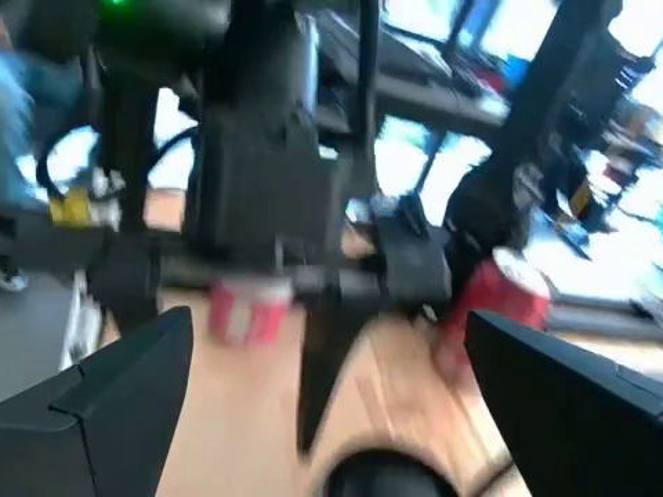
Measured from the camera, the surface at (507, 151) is 17 inches away.
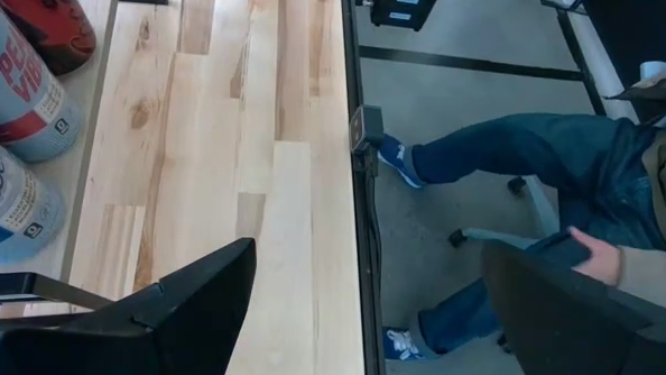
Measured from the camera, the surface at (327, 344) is 14 inches away.
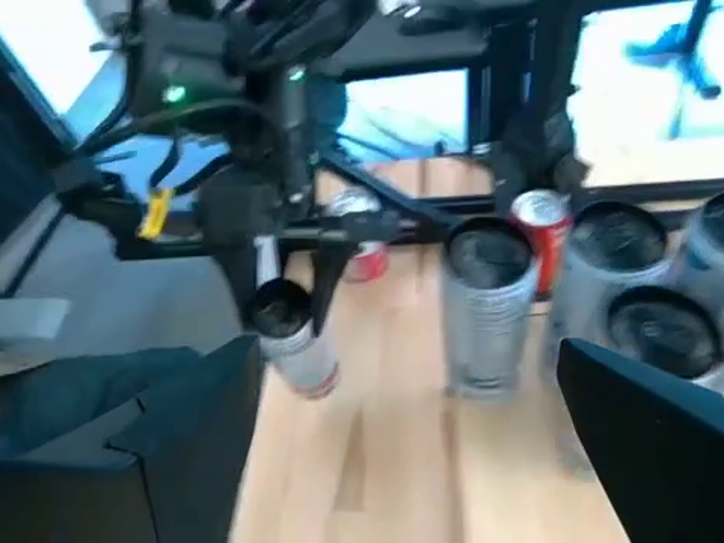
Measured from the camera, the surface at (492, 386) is 14 inches away.
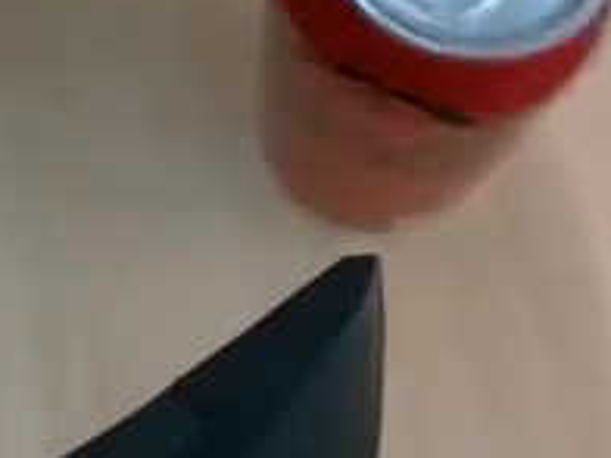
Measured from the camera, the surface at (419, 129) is 7 inches away.
